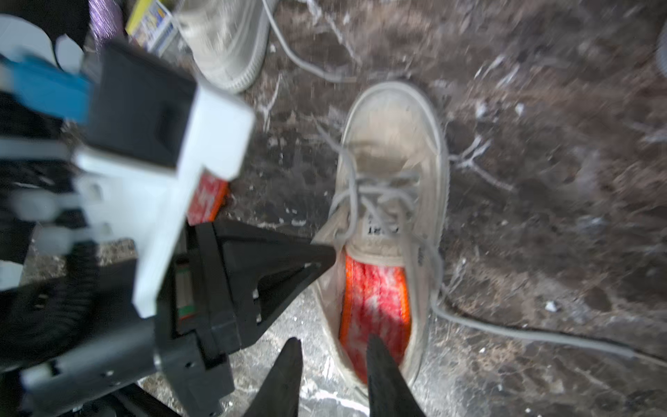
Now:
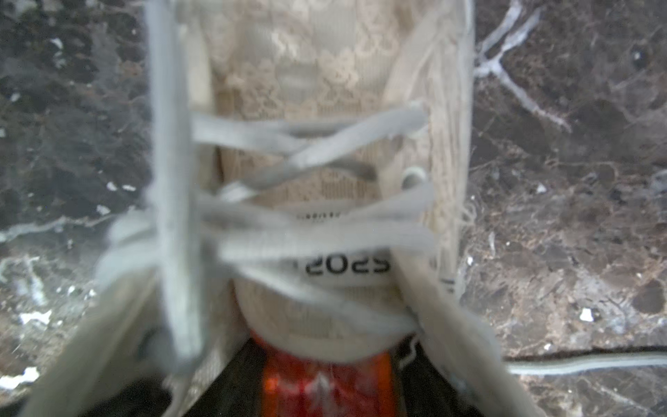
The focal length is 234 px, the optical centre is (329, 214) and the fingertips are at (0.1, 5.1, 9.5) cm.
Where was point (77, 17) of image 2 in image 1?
[291, 146]
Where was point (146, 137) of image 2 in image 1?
[305, 191]
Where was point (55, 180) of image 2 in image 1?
[266, 207]
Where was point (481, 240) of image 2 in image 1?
[469, 249]
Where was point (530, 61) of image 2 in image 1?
[488, 160]
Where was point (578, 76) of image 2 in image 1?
[517, 167]
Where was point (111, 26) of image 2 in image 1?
[302, 149]
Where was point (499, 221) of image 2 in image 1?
[480, 239]
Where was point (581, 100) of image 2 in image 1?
[521, 178]
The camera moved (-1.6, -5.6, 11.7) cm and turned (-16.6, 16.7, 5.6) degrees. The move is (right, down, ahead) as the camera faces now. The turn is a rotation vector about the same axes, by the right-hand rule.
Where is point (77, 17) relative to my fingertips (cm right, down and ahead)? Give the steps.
In image 1: (291, 146)
Lens distortion: small
Without the rotation = (291, 146) rotated by (16.6, -16.7, -5.6) degrees = (190, 59)
Shift in x = 190 − 77 = 113 px
Pixels from centre = 190 − 329 = -139 px
Depth = (focal length × move right − pixels from centre × move ahead) ÷ shift = (234 × (-1.6) − (-139) × 11.7) ÷ 113 = (-374.4 − (-1626.3)) ÷ 113 = 1251.9 ÷ 113 = 11.1 cm
Right of the camera ≈ -12.0 cm
Down from the camera ≈ -8.7 cm
Offset = (right, down, depth) − fingertips = (-12.0, -8.7, 11.1) − (0.1, 5.1, 9.5) = (-12.1, -13.8, 1.6) cm
Between the fingers? no
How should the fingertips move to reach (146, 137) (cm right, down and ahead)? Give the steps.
In image 1: (305, 191)
Lens distortion: small
Without the rotation = (305, 191) rotated by (16.6, -16.7, -5.6) degrees = (220, 120)
Shift in x = 220 − 146 = 74 px
Pixels from centre = 220 − 329 = -109 px
Depth = (focal length × move right − pixels from centre × move ahead) ÷ shift = (234 × (-1.6) − (-109) × 11.7) ÷ 74 = (-374.4 − (-1275.3)) ÷ 74 = 900.9 ÷ 74 = 12.2 cm
Right of the camera ≈ -9.6 cm
Down from the camera ≈ -3.8 cm
Offset = (right, down, depth) − fingertips = (-9.6, -3.8, 12.2) − (0.1, 5.1, 9.5) = (-9.7, -8.9, 2.7) cm
Between the fingers? no
